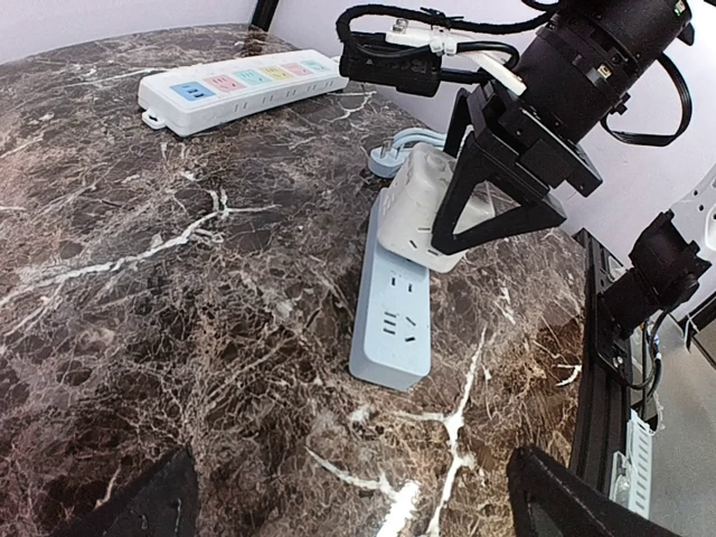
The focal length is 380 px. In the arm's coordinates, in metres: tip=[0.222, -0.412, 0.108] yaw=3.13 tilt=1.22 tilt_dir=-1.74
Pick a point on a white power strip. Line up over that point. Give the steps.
White power strip: pixel (190, 100)
Spot straight below the gripper: (277, 512)
Gap right in the image ~ -0.128 m
Gap up in the image ~ 0.290 m
Image right, in the arm's axes = (cos(yaw), sin(yaw)) = (cos(3.13), sin(3.13)) = (-1.000, 0.012)
Image up, in the arm's axes = (-sin(yaw), cos(yaw)) = (-0.012, -1.000)
Move = gap right * image right + gap up * image up = -0.128 * (-1.000, 0.012) + 0.290 * (-0.012, -1.000) = (0.125, -0.292) m
Goal = tip + move = (0.222, -0.412) + (0.125, -0.292) = (0.347, -0.704) m
Distance to move = sqrt(0.125**2 + (-0.292)**2) = 0.318 m
Lined up before moving (within 0.02 m)? 0.318 >= 0.02, so no
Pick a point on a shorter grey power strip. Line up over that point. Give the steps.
Shorter grey power strip: pixel (392, 330)
Spot straight below the gripper: (277, 512)
Gap right in the image ~ 0.054 m
Gap up in the image ~ 0.105 m
Image right, in the arm's axes = (cos(yaw), sin(yaw)) = (cos(3.13), sin(3.13)) = (-1.000, 0.012)
Image up, in the arm's axes = (-sin(yaw), cos(yaw)) = (-0.012, -1.000)
Move = gap right * image right + gap up * image up = 0.054 * (-1.000, 0.012) + 0.105 * (-0.012, -1.000) = (-0.055, -0.104) m
Goal = tip + move = (0.222, -0.412) + (-0.055, -0.104) = (0.167, -0.516) m
Distance to move = sqrt((-0.055)**2 + (-0.104)**2) = 0.118 m
Lined up before moving (within 0.02 m)? 0.118 >= 0.02, so no
